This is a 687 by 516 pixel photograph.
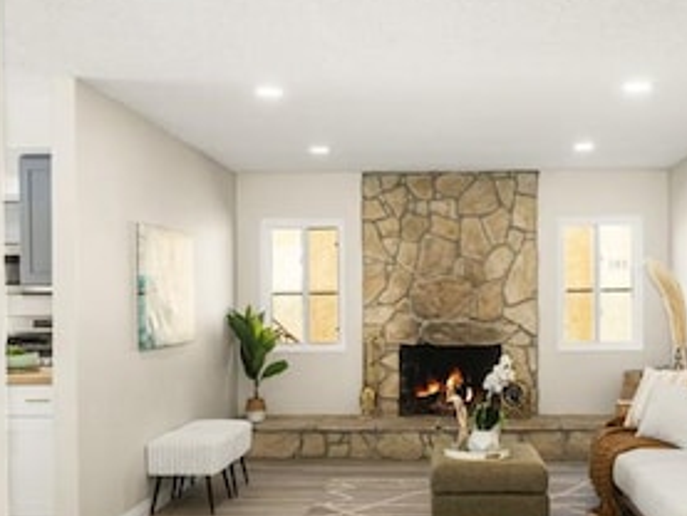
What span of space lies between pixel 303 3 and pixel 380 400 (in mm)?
5029

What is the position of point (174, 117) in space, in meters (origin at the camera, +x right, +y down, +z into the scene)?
(-1.06, -0.88, 5.58)

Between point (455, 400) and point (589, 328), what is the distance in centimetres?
336

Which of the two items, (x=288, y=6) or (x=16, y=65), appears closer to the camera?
(x=288, y=6)

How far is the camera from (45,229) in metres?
5.42

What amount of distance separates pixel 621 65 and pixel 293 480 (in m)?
3.92

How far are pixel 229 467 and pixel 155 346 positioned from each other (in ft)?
3.87

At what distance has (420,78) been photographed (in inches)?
175

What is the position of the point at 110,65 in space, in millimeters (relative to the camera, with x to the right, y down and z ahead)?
(-1125, -930, 4341)

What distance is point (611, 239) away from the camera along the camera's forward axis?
25.4ft

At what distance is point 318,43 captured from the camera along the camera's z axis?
388 cm

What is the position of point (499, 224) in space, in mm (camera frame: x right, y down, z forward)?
(1458, -302, 7775)

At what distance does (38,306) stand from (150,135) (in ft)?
5.49

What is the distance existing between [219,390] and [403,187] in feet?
8.19

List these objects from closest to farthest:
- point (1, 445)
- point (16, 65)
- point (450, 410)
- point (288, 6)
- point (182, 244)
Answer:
point (1, 445) < point (288, 6) < point (16, 65) < point (182, 244) < point (450, 410)

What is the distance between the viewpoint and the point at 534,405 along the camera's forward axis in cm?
762

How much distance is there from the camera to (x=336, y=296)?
26.2 feet

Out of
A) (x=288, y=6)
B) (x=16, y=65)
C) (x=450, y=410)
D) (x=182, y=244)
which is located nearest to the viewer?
(x=288, y=6)

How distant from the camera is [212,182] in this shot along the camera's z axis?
23.7 feet

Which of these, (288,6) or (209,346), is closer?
(288,6)

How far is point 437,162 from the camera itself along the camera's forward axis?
24.1 ft

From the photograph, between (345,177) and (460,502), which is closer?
(460,502)

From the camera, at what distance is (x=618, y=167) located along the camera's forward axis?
759cm
